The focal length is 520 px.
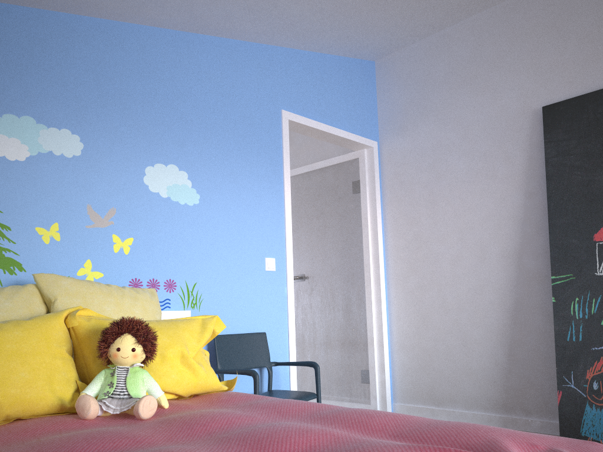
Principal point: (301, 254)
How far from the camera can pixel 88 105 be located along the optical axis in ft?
8.34

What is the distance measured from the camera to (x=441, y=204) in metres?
3.78

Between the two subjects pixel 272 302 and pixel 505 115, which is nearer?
pixel 272 302

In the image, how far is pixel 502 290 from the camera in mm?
3418

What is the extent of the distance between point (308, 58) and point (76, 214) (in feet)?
6.83

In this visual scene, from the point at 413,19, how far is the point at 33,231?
2.72m

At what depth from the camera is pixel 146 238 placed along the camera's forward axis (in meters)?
2.69

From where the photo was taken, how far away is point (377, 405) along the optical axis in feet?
12.9

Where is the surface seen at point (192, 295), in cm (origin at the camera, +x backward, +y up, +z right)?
(-284, -22, -59)

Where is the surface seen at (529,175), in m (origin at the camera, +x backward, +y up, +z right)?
(-3.33, 0.51, 1.46)

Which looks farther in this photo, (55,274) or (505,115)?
(505,115)

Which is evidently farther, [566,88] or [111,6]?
[566,88]

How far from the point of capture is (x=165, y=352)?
189 cm

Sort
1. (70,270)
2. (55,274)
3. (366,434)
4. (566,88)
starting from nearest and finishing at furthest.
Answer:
(366,434) < (55,274) < (70,270) < (566,88)

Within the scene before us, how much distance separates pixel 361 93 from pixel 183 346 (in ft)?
9.38

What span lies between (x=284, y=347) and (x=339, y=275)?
1.16 meters

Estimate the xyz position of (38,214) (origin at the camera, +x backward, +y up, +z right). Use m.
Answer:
(-2.33, 0.18, -1.17)

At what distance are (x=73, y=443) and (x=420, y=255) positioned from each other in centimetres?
303

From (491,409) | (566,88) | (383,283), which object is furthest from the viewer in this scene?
(383,283)

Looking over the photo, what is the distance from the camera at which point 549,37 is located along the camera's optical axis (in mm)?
3293

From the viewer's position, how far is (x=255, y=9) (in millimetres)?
2887

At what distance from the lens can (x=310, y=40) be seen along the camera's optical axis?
3.52m

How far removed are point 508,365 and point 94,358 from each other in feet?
8.52
